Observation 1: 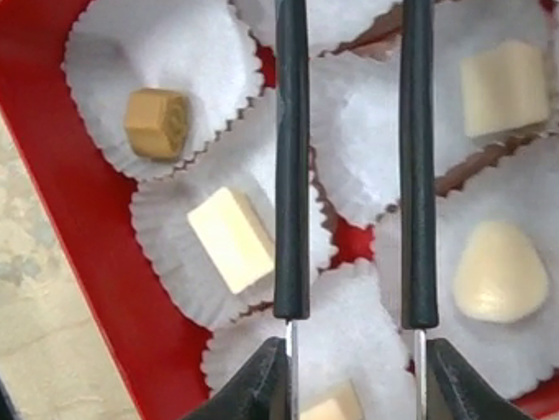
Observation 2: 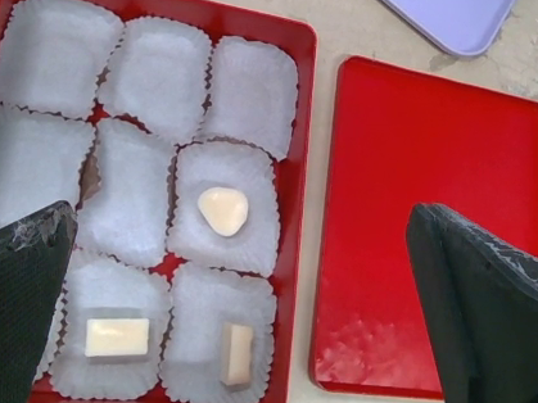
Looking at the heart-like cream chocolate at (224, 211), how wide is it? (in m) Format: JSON {"value_m": 0.033}
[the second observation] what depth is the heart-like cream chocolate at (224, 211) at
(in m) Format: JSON {"value_m": 0.365}
